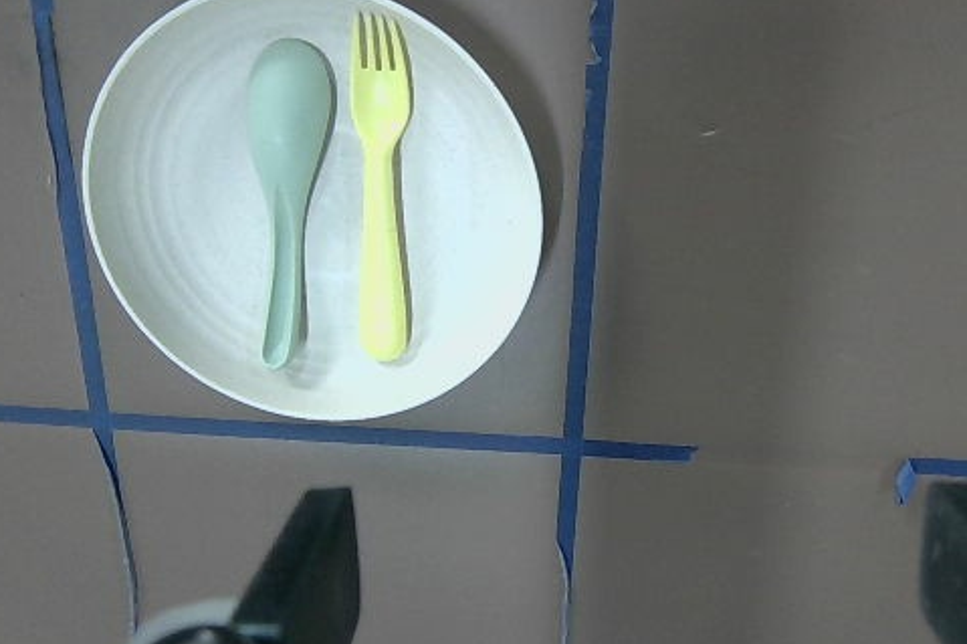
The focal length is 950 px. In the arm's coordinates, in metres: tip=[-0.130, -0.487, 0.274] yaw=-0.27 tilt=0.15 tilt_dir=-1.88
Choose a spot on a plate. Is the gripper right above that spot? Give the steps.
Plate: pixel (178, 225)
Going straight down, the gripper lands at: (610, 146)
Offset right in the picture ≈ -0.197 m
Offset up in the picture ≈ -0.031 m
Picture right, in the arm's axes = (cos(yaw), sin(yaw)) = (cos(-0.27), sin(-0.27)) = (0.964, -0.267)
Picture up, in the arm's axes = (-sin(yaw), cos(yaw)) = (0.267, 0.964)
Move = offset right * picture right + offset up * picture up = -0.197 * (0.964, -0.267) + (-0.031) * (0.267, 0.964) = (-0.198, 0.023) m
Goal = tip + move = (-0.130, -0.487) + (-0.198, 0.023) = (-0.328, -0.464) m
Length of the move = sqrt((-0.198)^2 + 0.023^2) = 0.199 m
Lined up (within 0.02 m)? 0.199 >= 0.02, so no
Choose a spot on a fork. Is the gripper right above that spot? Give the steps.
Fork: pixel (380, 63)
Going straight down, the gripper lands at: (610, 146)
Offset right in the picture ≈ -0.096 m
Offset up in the picture ≈ 0.041 m
Picture right, in the arm's axes = (cos(yaw), sin(yaw)) = (cos(-0.27), sin(-0.27)) = (0.964, -0.267)
Picture up, in the arm's axes = (-sin(yaw), cos(yaw)) = (0.267, 0.964)
Move = offset right * picture right + offset up * picture up = -0.096 * (0.964, -0.267) + 0.041 * (0.267, 0.964) = (-0.082, 0.065) m
Goal = tip + move = (-0.130, -0.487) + (-0.082, 0.065) = (-0.212, -0.422) m
Length of the move = sqrt((-0.082)^2 + 0.065^2) = 0.105 m
Lined up (within 0.02 m)? 0.105 >= 0.02, so no
